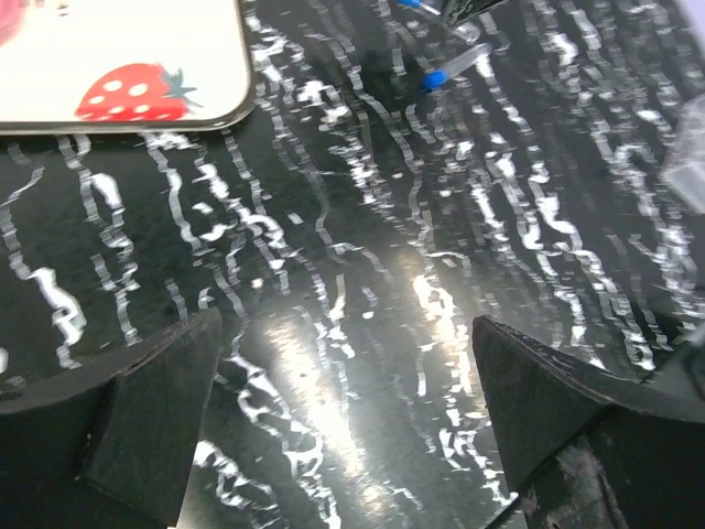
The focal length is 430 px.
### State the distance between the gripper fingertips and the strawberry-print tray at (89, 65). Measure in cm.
about 29.3 cm

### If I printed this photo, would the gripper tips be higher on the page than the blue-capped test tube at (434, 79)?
no

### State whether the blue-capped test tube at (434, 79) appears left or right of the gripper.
right

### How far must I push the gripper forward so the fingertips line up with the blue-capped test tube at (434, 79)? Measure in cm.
about 31.4 cm

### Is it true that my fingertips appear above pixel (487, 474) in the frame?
yes

